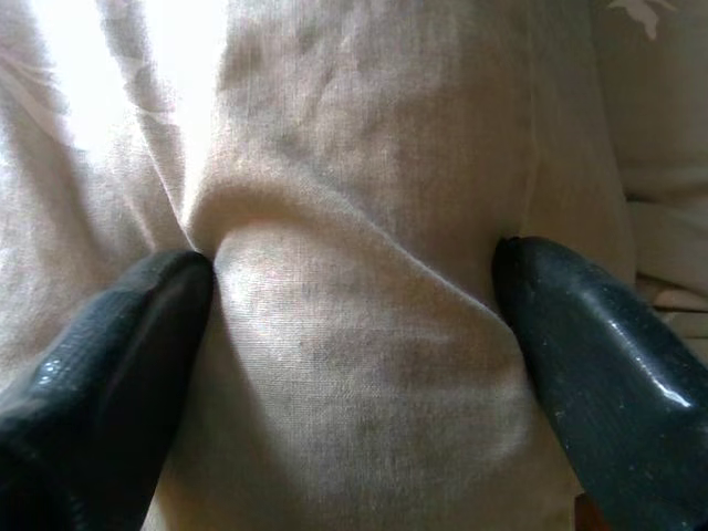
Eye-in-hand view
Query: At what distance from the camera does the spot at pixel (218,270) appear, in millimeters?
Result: 90mm
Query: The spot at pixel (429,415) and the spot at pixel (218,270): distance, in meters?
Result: 0.049m
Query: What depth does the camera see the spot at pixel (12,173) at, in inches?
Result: 3.9in
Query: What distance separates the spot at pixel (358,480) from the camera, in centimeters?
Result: 7.4cm
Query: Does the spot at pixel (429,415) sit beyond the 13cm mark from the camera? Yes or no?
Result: no
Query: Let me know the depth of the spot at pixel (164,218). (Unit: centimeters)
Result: 9.9cm
